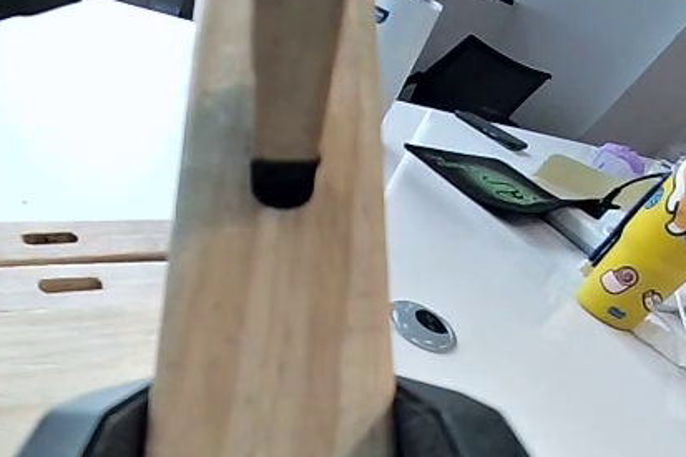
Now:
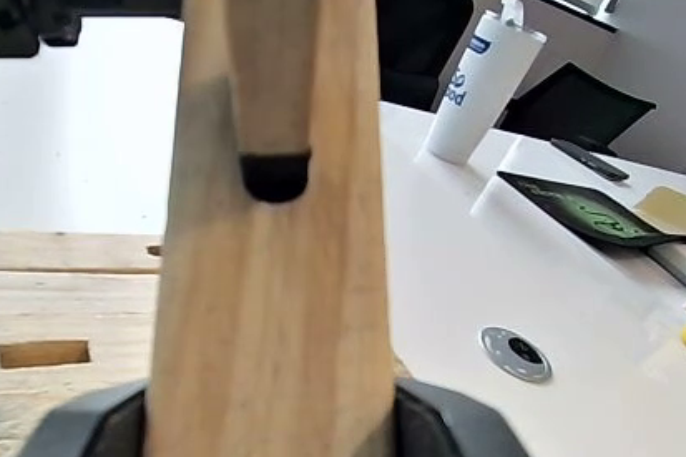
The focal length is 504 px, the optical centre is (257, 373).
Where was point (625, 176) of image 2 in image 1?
[524, 146]
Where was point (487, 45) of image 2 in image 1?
[386, 15]
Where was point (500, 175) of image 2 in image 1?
[407, 148]
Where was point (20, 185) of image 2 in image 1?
out of view
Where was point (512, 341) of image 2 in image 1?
[419, 313]
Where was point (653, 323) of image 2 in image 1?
[551, 286]
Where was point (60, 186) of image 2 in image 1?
out of view
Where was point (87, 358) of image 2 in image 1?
out of view
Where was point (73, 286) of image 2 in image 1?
out of view
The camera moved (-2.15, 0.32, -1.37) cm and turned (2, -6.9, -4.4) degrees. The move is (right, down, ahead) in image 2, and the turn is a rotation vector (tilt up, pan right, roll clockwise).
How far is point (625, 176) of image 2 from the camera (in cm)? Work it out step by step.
In image 1: (524, 146)
Lens distortion: small
With the camera's turn undone = (524, 146) rotated by (-2, 6.9, 4.4) degrees = (620, 175)
Shift in x = 620 − 625 = -5 px, too small to triangulate
Depth by eye ≈ 98.5 cm
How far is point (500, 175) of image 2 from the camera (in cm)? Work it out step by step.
In image 1: (407, 148)
Lens distortion: small
With the camera's turn undone = (407, 148) rotated by (-2, 6.9, 4.4) degrees = (490, 174)
Shift in x = 490 − 500 = -10 px
Pixels from centre = 490 − 257 = 233 px
Depth = (focal length × move right − pixels from centre × move ahead) / shift = (504 × (-2.15) − 233 × (-1.37)) / (-10) = (-1083.6 − (-319.21)) / (-10) = -764.39 / (-10) = 76.4 cm
